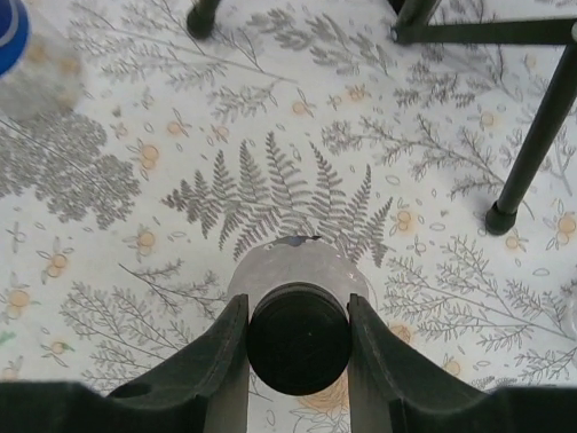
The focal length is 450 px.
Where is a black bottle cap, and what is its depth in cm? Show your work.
Position in the image: (298, 338)
Opposite edges: (298, 283), (298, 395)
Apparent size = 395 − 283 = 112 px
Actual size ≈ 3.0 cm
Distance from the camera = focal length × actual size ÷ apparent size = 450 × 3.0 ÷ 112 = 12.1 cm
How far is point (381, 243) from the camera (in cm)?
31.1
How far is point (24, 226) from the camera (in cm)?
30.4
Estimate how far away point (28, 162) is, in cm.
30.7
